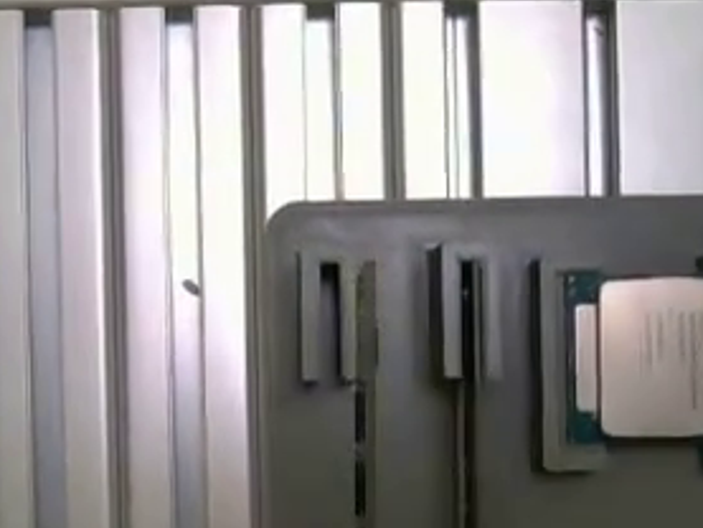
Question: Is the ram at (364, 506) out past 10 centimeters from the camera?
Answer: Yes.

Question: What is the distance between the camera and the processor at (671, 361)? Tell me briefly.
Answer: Estimated at 26.9 centimeters.

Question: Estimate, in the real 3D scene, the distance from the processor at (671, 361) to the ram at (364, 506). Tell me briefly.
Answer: approx 9.1 centimeters

